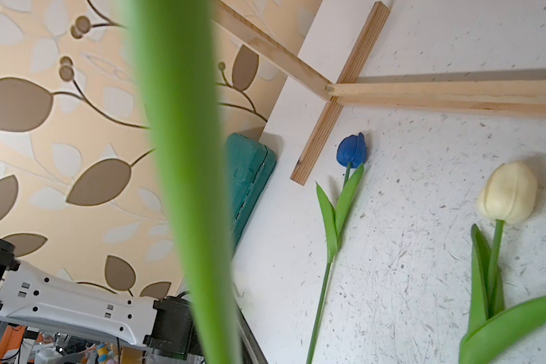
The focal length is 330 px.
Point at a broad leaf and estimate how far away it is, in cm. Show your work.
Position in the image: (322, 196)
Opposite edges: (324, 191), (334, 256)
Size in the image = √((334 − 324)² + (256 − 191)²) = 66 px
Actual size ≈ 8.1 cm
Distance from the camera = focal length × actual size / size in the image = 330 × 8.1 / 66 = 40.5 cm
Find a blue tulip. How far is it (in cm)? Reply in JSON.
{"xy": [351, 151], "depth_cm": 41.3}
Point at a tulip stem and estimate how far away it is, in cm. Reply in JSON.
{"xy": [497, 231], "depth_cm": 25.1}
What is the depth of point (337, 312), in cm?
38.5
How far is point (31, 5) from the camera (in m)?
0.596
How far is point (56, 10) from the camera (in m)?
0.608
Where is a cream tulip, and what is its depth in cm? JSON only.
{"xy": [507, 196], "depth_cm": 23.9}
